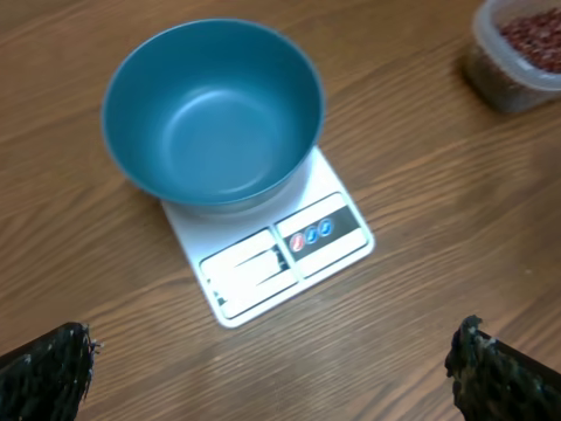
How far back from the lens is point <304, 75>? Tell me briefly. 307 mm, roughly.
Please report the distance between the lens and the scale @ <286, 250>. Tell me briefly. Its depth is about 330 mm.
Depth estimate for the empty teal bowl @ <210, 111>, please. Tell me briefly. 351 mm.
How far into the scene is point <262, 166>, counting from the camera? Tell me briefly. It's 334 mm away.
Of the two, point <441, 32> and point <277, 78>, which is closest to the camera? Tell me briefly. Point <277, 78> is in front.
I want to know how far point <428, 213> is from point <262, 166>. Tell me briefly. It's about 165 mm.
